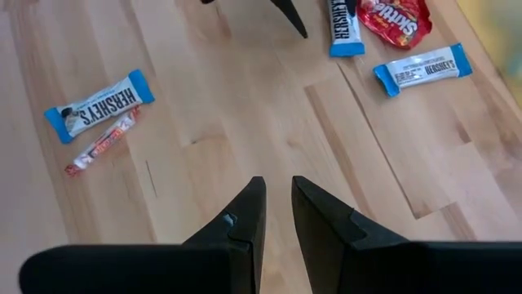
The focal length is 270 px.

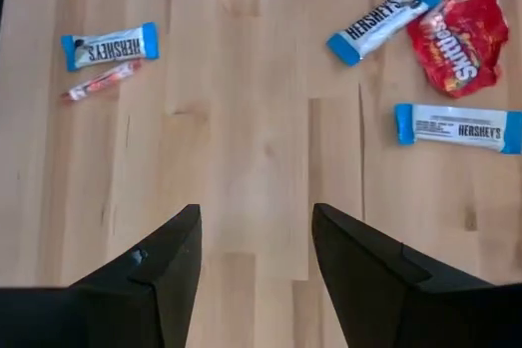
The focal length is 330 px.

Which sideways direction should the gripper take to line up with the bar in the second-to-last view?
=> Left
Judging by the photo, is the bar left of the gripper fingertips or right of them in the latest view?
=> Right
